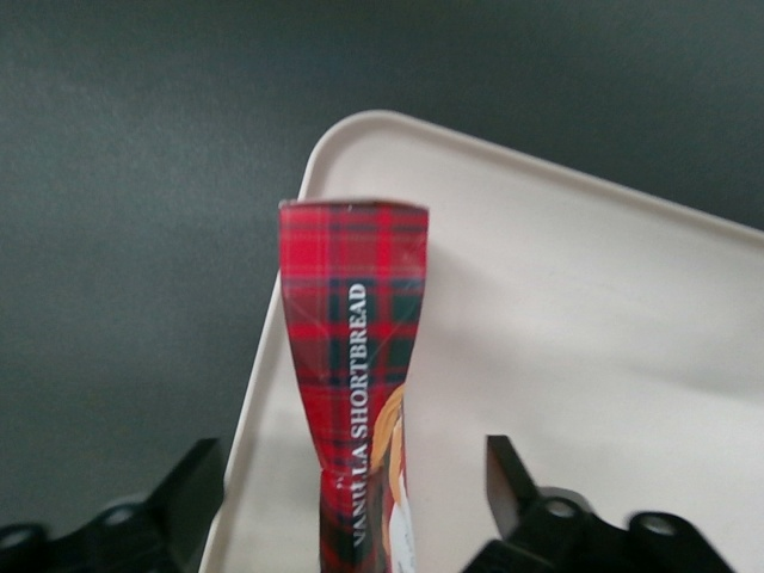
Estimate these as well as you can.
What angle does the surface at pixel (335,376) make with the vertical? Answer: 80 degrees.
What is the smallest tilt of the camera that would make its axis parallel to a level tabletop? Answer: 83 degrees.
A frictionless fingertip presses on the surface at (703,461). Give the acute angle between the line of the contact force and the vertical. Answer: 0 degrees.
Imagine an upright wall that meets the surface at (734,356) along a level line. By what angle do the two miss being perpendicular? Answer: 0 degrees.
